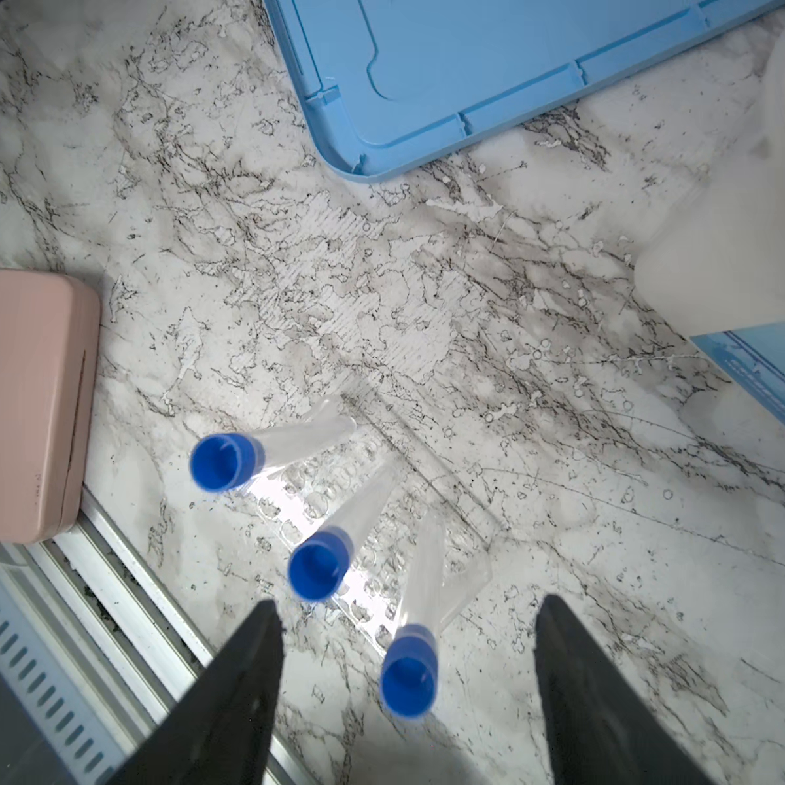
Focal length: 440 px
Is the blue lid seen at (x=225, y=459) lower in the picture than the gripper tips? No.
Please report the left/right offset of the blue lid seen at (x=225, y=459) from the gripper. Left 4.9 centimetres.
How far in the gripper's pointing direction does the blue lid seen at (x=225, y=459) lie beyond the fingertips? About 4.2 centimetres.
